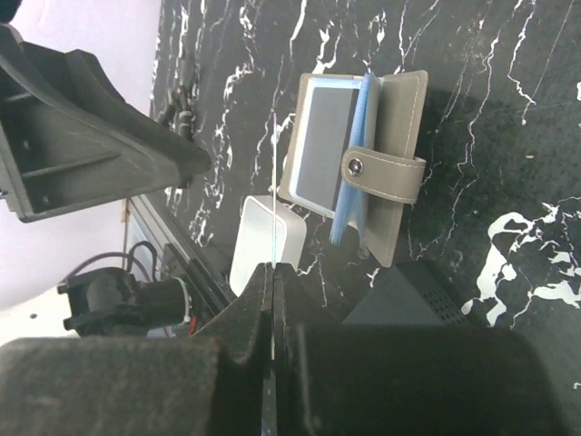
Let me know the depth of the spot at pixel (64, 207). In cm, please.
Depth: 20.3 centimetres.
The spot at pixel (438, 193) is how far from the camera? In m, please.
0.237 metres.
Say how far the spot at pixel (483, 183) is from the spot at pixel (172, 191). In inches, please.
Estimated: 17.8 inches.
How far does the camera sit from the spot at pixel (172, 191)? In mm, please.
About 571 millimetres.
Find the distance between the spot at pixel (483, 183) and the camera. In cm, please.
The depth is 21.5 centimetres.
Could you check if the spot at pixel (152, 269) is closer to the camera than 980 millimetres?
Yes
